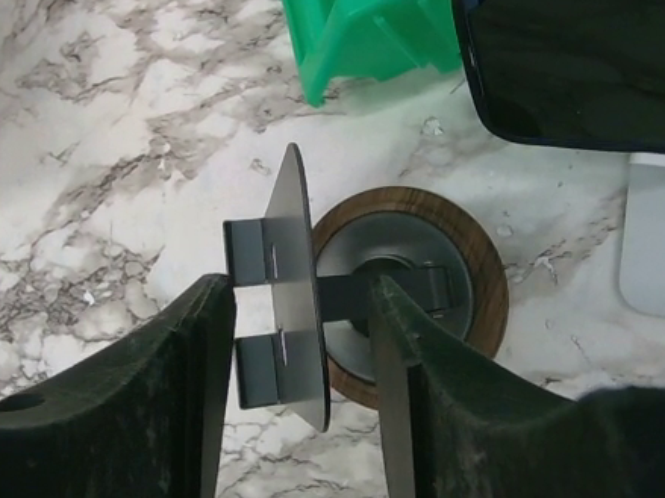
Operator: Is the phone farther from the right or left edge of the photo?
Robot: left
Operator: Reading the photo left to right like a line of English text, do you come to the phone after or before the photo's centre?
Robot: after
